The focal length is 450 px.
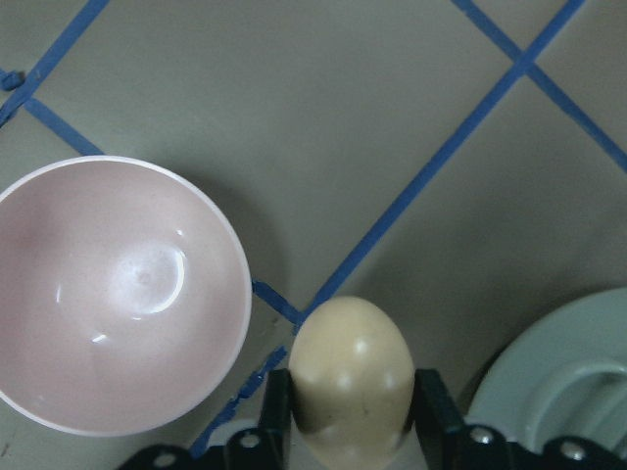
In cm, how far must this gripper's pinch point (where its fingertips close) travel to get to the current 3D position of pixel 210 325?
13.9

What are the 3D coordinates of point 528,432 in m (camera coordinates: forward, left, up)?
(0.208, -0.097, -0.090)

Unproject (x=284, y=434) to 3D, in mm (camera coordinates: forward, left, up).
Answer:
(127, 9, -55)

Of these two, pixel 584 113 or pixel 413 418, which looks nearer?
pixel 413 418

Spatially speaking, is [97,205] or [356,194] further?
[356,194]

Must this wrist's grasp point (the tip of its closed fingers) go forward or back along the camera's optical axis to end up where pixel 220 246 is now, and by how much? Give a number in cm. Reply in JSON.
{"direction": "forward", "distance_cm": 9.9}

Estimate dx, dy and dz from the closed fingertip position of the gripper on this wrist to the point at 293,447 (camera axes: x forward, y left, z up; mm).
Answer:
(158, 28, -91)

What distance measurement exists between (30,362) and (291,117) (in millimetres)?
216

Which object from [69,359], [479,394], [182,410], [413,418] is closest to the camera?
[413,418]

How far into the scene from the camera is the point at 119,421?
24.9 centimetres

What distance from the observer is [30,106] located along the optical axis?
0.956 ft

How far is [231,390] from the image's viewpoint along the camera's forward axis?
318 millimetres

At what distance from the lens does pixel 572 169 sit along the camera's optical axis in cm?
32.5

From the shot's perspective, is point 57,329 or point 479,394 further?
point 479,394

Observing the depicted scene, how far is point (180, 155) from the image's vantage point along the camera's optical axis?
30.2cm

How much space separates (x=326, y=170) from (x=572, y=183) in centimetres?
17.8

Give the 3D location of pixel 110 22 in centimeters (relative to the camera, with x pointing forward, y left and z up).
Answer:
(29.1, 13.2, 13.8)

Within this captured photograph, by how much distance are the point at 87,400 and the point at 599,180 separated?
0.367 m

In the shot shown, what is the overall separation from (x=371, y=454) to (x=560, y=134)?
0.918 feet

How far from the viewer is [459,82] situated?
313mm

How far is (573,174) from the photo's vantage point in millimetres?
325

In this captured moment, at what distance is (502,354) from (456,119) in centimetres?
16.4

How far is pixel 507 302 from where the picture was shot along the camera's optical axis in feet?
1.080

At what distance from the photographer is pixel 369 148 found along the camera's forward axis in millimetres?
312

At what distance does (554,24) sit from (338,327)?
0.292 metres

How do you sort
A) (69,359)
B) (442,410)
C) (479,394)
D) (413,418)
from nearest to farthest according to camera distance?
(442,410) < (413,418) < (69,359) < (479,394)

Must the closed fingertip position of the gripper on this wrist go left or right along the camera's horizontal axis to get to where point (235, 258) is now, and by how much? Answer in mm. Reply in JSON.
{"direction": "left", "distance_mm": 56}
